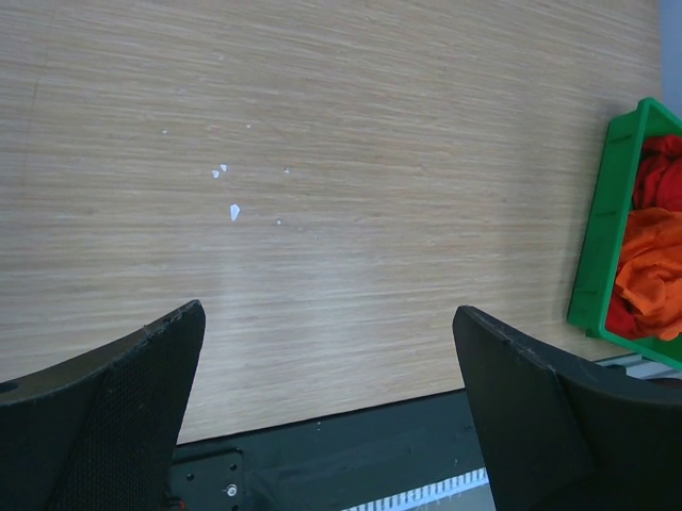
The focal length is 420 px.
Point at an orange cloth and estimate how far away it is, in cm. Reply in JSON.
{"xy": [650, 268], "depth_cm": 59.8}
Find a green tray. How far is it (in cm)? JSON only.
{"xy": [652, 119], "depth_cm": 64.5}
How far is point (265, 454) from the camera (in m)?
0.43
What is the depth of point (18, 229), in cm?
34.5
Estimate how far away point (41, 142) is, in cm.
35.3
